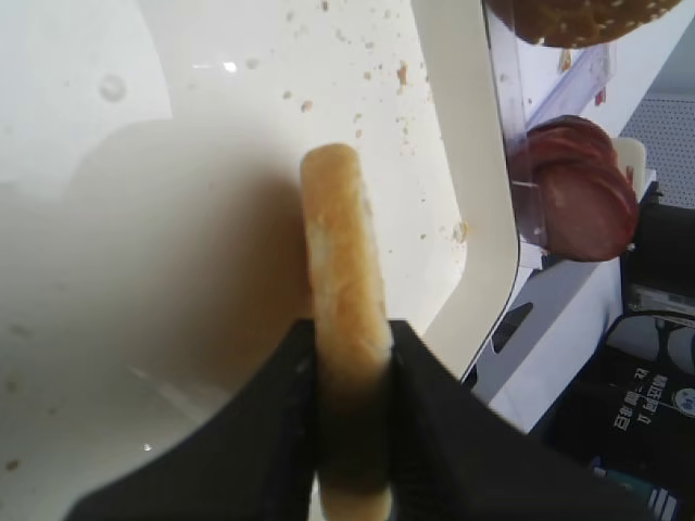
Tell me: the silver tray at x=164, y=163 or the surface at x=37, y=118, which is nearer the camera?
The surface at x=37, y=118 is closest.

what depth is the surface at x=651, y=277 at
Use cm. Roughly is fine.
Around 42 centimetres.

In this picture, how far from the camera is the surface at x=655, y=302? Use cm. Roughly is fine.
Roughly 43 centimetres.

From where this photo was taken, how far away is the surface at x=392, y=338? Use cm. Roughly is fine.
10 centimetres, roughly.

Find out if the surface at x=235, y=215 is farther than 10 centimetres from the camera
yep

